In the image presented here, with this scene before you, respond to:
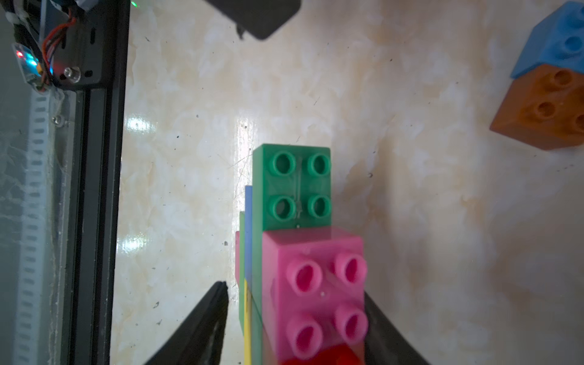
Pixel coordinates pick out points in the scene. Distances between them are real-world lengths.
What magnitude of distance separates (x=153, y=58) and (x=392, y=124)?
0.219 m

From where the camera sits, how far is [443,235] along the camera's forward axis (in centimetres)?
13.4

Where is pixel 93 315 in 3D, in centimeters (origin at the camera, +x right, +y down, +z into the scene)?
(-18.8, 12.6, 20.0)

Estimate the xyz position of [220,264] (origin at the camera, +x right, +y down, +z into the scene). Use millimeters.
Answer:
(-55, 68, 171)

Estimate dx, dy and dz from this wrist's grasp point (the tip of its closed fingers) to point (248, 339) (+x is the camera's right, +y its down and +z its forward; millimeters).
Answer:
(-18, 21, 2)

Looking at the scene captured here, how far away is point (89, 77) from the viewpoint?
20.0 centimetres

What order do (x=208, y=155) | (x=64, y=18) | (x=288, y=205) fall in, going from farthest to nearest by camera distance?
(x=64, y=18) > (x=208, y=155) > (x=288, y=205)

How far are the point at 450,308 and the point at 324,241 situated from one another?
0.128m

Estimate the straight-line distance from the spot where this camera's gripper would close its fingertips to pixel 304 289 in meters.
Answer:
0.039

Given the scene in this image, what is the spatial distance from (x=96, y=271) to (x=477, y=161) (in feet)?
1.087

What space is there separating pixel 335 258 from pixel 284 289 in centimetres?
1.9

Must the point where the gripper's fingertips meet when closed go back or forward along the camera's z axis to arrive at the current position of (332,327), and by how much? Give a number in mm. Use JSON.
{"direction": "back", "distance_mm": 28}

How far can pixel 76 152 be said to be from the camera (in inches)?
8.36

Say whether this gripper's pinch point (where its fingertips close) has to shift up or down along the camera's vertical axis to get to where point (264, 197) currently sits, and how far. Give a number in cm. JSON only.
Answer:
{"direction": "up", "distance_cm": 4.3}

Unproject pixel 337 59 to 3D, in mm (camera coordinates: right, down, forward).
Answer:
(38, -82, 153)

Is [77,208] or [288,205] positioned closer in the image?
[288,205]

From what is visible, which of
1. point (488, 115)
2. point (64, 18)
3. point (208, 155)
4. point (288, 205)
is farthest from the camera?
point (64, 18)

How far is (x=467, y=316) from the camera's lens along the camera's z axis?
0.424 ft

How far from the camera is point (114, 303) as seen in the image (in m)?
0.196

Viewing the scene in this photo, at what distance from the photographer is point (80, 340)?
20.1 centimetres

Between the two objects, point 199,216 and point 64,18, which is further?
point 64,18

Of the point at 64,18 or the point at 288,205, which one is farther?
the point at 64,18

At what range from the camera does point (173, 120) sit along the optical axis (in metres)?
0.187

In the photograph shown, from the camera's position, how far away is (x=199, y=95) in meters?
0.181

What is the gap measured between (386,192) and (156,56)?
0.230 meters

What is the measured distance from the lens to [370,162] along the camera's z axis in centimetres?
14.5

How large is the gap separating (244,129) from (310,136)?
0.055 meters
